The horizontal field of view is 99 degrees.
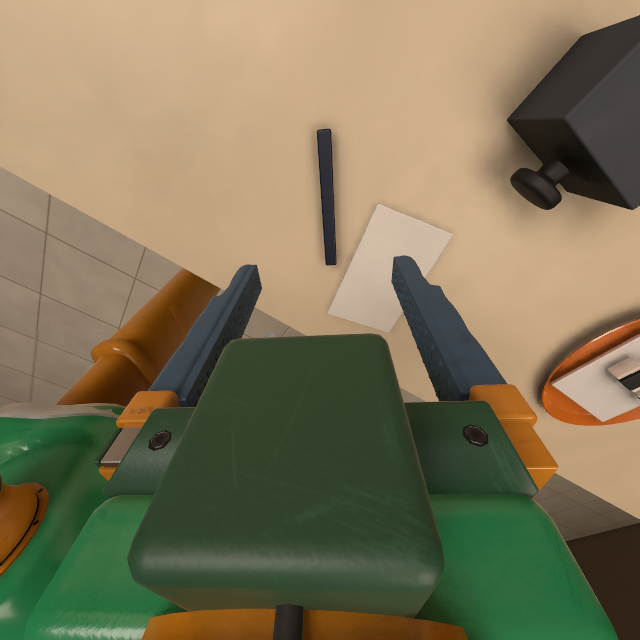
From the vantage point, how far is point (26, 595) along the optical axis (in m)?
0.21

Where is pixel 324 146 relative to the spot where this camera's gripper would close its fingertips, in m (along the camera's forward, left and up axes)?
(0.100, -0.001, 0.141)

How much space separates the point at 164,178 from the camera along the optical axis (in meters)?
0.30

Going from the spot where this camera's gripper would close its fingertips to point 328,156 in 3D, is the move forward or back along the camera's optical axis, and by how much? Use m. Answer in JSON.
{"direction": "forward", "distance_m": 0.105}

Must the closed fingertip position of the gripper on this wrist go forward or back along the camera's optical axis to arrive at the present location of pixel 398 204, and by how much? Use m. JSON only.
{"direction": "forward", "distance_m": 0.140}

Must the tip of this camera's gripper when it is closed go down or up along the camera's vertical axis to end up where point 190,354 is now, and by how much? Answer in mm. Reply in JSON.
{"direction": "down", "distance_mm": 41}

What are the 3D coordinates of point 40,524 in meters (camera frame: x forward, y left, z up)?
(0.231, 0.238, -0.174)

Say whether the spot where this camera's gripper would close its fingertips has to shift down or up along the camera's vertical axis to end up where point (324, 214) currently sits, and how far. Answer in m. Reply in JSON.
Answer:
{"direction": "up", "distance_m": 0.089}

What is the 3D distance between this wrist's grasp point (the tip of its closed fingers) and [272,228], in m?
0.19

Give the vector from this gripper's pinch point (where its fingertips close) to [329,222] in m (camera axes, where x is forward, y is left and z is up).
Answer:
(0.142, -0.008, 0.082)

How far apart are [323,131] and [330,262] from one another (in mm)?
134

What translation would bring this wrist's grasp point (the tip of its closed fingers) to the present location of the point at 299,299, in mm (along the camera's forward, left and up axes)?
(217, 32, 0)

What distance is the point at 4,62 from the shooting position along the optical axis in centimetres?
24.5

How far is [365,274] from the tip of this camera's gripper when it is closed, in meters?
0.20

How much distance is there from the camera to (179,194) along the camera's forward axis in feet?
1.00

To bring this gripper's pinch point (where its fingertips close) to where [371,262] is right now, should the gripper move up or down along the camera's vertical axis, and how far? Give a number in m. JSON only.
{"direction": "up", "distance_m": 0.044}

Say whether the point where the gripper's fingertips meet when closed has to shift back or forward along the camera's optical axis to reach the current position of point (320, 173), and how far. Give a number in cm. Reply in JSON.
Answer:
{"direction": "forward", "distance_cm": 11.4}

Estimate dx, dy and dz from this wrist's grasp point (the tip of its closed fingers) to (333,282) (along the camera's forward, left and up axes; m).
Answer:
(0.200, -0.015, 0.022)
